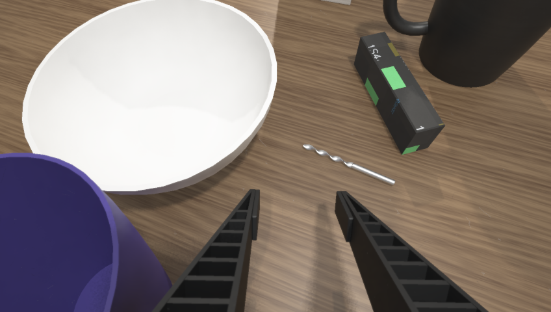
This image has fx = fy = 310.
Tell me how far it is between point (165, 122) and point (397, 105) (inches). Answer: 7
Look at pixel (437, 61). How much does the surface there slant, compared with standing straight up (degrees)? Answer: 6
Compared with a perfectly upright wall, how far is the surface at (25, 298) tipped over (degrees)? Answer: 11
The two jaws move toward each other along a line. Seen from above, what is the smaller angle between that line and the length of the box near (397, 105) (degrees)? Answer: 74
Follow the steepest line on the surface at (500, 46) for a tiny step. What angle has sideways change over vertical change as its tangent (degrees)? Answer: 3
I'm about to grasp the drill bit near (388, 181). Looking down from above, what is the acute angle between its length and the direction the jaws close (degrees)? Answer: 27
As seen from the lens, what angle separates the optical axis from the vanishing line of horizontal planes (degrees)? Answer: 62
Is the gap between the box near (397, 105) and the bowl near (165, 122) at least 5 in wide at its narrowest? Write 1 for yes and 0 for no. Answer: 0
